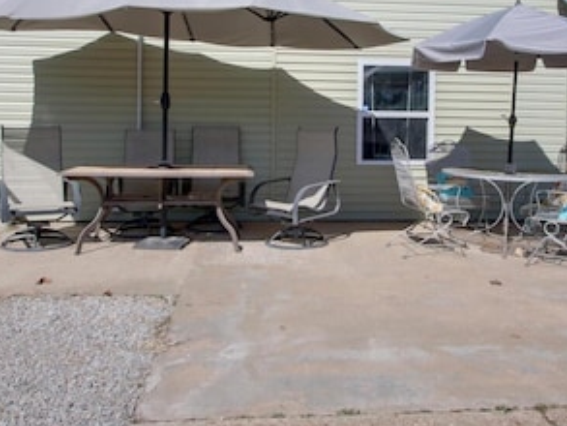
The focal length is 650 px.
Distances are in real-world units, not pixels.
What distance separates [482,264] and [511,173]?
47.5 inches

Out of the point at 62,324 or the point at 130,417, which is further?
the point at 62,324

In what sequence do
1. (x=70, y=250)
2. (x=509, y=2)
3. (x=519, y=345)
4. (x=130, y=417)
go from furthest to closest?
(x=509, y=2)
(x=70, y=250)
(x=519, y=345)
(x=130, y=417)

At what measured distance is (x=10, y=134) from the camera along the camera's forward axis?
6633 millimetres

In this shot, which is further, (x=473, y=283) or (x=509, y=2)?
(x=509, y=2)

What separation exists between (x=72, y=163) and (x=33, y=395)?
4.84 m

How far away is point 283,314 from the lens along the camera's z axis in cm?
441

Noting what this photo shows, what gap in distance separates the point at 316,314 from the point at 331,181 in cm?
222

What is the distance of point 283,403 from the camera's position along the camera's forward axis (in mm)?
3147

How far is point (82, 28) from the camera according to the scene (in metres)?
6.74

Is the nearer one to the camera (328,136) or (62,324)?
(62,324)

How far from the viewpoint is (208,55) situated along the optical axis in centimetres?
753

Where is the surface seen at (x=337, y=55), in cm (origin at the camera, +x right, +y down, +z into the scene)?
(65, -190, 762)

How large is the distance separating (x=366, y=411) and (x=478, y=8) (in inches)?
234

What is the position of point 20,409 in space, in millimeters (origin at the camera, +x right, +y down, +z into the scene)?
(-1152, 846, 3109)

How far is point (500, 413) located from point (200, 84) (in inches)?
217

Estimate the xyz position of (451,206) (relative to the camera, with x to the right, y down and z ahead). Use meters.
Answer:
(1.76, -0.08, 6.72)

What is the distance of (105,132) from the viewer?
300 inches

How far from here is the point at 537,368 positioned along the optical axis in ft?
11.5

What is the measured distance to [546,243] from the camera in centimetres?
638

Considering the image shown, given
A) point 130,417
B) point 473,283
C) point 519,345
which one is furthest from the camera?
point 473,283

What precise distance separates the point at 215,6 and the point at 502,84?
418cm

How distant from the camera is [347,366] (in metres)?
3.55
